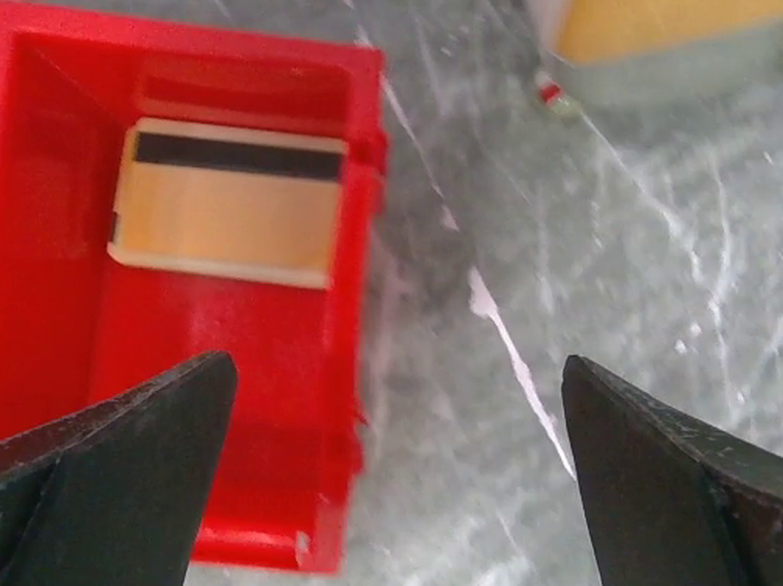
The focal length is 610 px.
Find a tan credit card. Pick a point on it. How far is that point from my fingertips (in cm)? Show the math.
Where the fingertips would meet: at (425, 375), depth ≈ 14.9 cm
Tan credit card: at (230, 202), depth ≈ 24.4 cm
Ahead = object depth − fingertip depth = 24.4 − 14.9 = 9.5 cm
Right of the fingertips ≈ -7.8 cm
Down from the fingertips ≈ -5.7 cm
Distance = √(ahead² + right² + down²) = √(9.5² + (-7.8)² + (-5.7)²) = 13.5 cm
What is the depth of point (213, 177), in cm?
24.4
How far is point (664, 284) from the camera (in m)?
0.270
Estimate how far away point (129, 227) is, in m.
0.242
